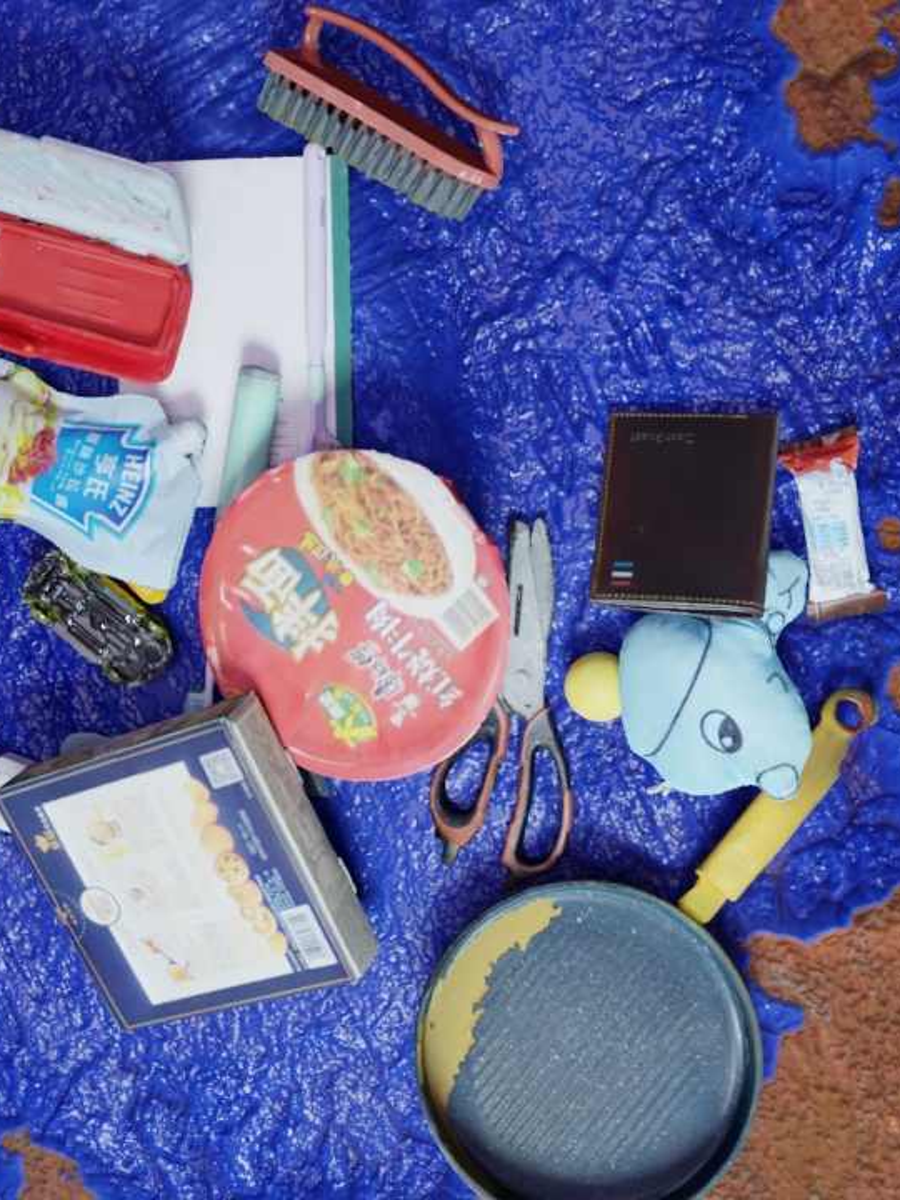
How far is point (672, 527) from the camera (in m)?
0.84
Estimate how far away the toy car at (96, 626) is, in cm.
96.1
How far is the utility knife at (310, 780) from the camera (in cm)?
96.8
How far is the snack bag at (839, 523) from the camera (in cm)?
85.6
